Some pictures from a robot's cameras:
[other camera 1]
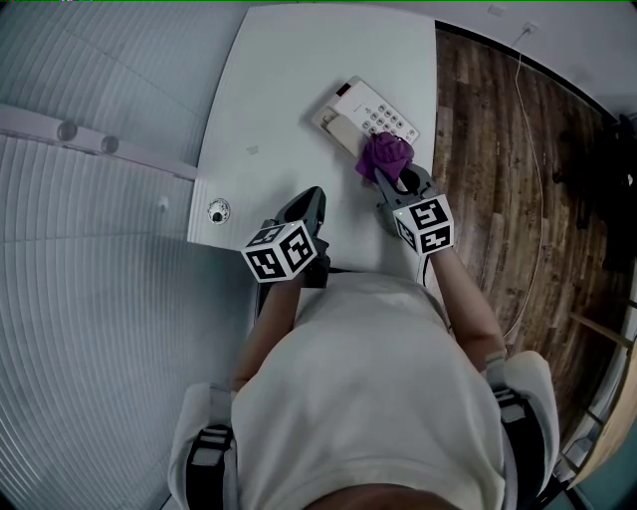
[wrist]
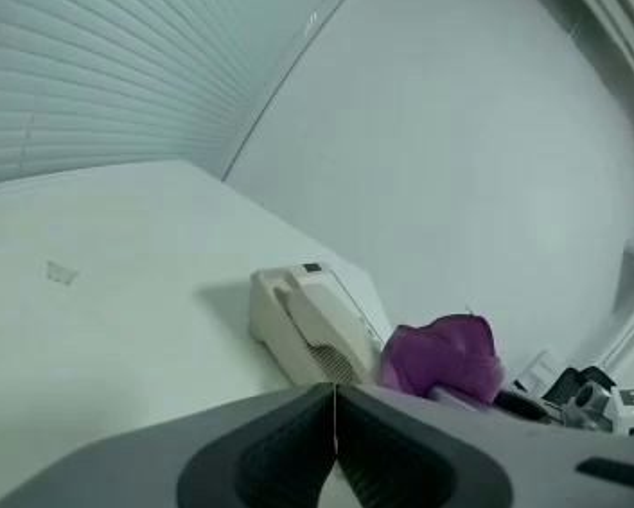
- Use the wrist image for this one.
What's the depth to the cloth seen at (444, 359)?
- 186 millimetres.
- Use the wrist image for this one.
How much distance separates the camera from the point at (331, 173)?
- 1225 millimetres.
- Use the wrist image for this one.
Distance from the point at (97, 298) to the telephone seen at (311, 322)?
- 198 millimetres.
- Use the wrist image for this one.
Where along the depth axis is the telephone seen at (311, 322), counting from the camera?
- 242 millimetres.
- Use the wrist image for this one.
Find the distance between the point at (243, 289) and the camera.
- 363 millimetres.
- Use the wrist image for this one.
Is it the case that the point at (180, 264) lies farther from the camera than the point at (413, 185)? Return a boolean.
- False
